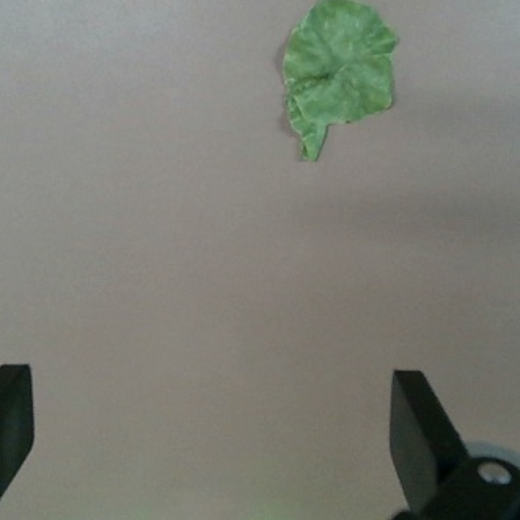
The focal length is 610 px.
lateral and vertical fingertip move to the leaf at pixel (x=338, y=65) (metres; positive means right and up)	(0.088, 0.123)
the leaf at pixel (x=338, y=65) along-axis offset from the jaw tips (metres)	0.400
